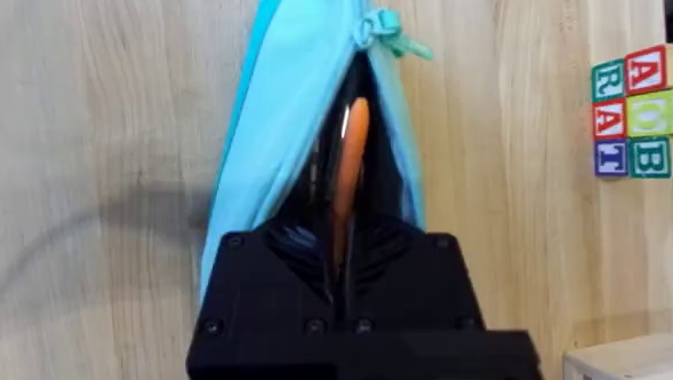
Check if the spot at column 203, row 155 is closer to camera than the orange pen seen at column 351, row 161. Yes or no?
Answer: no
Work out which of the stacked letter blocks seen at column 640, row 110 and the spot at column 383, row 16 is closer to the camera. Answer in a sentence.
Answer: Checking the stacked letter blocks seen at column 640, row 110 against the spot at column 383, row 16, the one with less depth is the spot at column 383, row 16.
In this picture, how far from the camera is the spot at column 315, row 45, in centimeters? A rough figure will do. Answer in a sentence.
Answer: The spot at column 315, row 45 has a depth from the camera of 20 centimeters.
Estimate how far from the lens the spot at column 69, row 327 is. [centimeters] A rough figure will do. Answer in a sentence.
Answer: The distance from the camera to the spot at column 69, row 327 is 23 centimeters.
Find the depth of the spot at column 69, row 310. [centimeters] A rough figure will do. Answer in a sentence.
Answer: In camera coordinates, the spot at column 69, row 310 has a depth of 23 centimeters.
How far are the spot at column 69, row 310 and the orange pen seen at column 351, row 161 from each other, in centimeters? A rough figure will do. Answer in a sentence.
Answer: The spot at column 69, row 310 and the orange pen seen at column 351, row 161 sit about 18 centimeters from each other.
